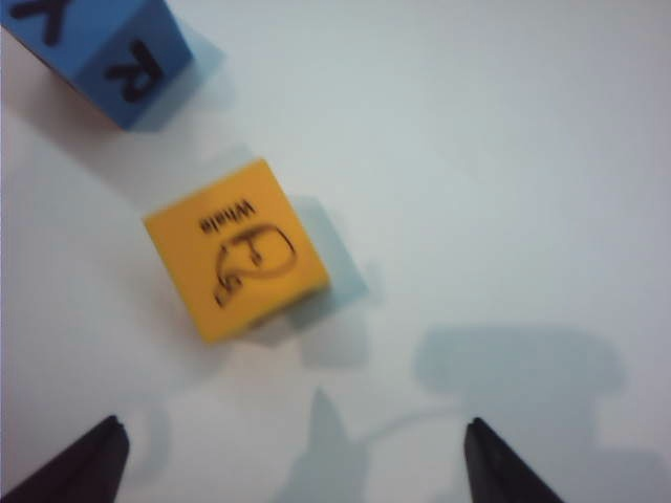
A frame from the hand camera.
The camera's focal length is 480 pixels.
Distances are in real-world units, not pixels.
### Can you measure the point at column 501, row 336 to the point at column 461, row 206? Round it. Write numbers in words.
Six centimetres.

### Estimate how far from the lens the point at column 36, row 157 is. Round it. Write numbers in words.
Twenty-three centimetres.

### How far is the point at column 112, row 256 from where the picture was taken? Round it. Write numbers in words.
Twenty-two centimetres.

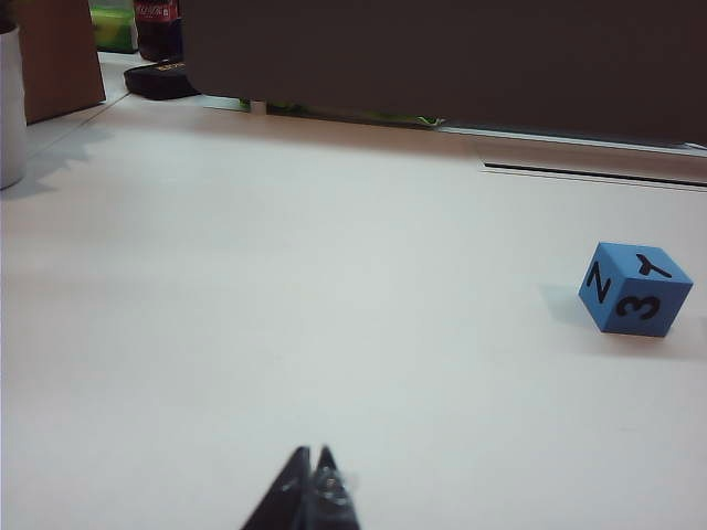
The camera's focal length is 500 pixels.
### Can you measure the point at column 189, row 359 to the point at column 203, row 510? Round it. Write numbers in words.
Ten centimetres.

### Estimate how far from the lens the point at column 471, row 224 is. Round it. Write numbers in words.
Fifty-one centimetres.

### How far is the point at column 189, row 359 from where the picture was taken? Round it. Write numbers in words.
Thirty-one centimetres.

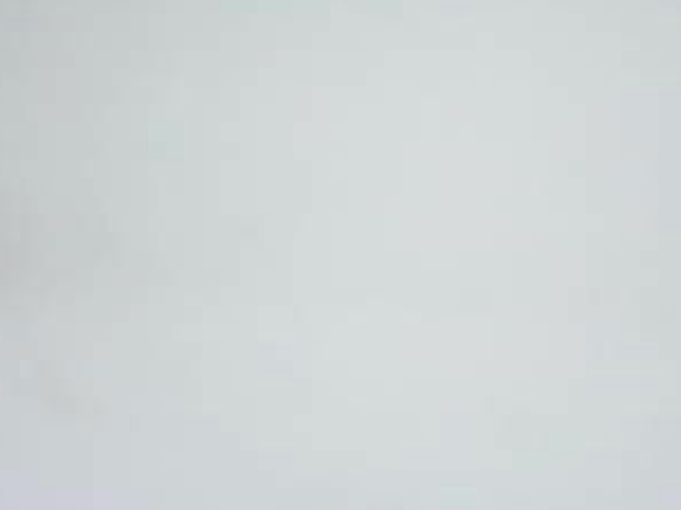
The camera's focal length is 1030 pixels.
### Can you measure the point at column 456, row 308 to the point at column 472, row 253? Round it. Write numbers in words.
Three centimetres.

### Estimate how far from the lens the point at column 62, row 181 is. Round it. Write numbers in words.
Forty-five centimetres.

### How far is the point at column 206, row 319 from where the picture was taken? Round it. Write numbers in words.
Thirty-six centimetres.

